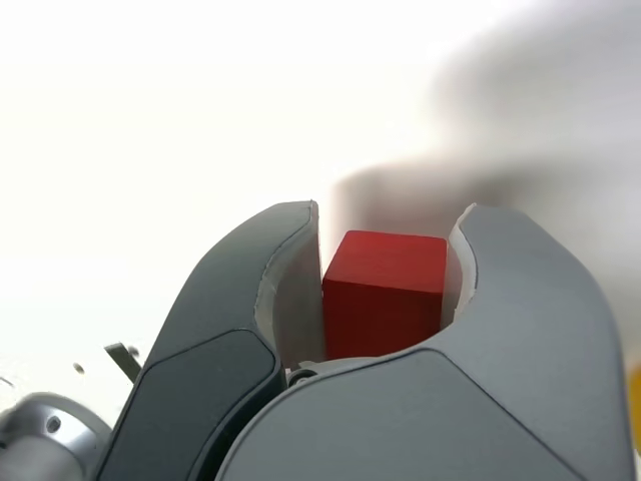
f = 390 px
Question: Estimate depth: the red cube at column 384, row 291. (in m)
Answer: 0.123

Question: Check whether the spot at column 387, row 53 lies at a greater depth than the spot at column 46, row 454. Write 1 for yes and 0 for no.
Answer: 0

Question: Judging from the image, how far is the red cube at column 384, row 291 from the spot at column 519, row 177 (m)?
Answer: 0.093

